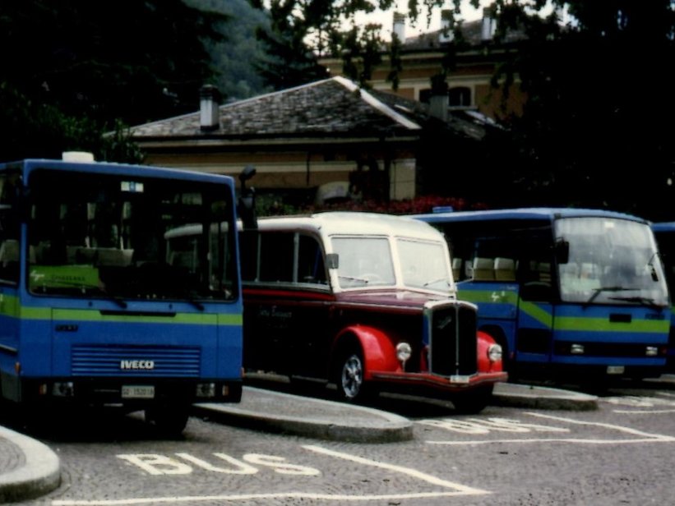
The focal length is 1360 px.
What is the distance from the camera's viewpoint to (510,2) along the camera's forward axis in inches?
953

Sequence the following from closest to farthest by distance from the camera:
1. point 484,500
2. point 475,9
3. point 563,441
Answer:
point 484,500
point 563,441
point 475,9

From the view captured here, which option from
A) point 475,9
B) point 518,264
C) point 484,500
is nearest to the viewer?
point 484,500

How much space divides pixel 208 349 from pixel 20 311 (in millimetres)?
1817

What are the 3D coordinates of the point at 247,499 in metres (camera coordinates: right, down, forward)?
(-0.63, 1.72, 9.52)

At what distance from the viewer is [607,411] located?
57.5ft

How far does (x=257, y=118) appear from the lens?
41426mm

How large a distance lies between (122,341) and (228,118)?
30074 mm

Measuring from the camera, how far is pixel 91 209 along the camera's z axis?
12690mm

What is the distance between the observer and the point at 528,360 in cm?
2006

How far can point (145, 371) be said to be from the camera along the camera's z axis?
12.6 m

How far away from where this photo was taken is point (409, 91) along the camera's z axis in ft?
200

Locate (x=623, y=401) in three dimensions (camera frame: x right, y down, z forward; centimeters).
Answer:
(403, 209, 1916)

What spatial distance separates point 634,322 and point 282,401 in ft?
21.4

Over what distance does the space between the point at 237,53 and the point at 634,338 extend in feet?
202

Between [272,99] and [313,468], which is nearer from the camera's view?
[313,468]

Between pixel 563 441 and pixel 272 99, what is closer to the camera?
pixel 563 441

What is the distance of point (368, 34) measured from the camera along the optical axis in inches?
994

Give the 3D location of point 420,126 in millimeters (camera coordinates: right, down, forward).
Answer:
(2315, -3541, 37921)

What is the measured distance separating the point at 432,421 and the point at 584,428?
1.74 meters

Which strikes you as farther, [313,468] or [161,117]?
[161,117]

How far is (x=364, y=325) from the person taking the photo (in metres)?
17.0

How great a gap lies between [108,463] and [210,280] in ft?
8.18
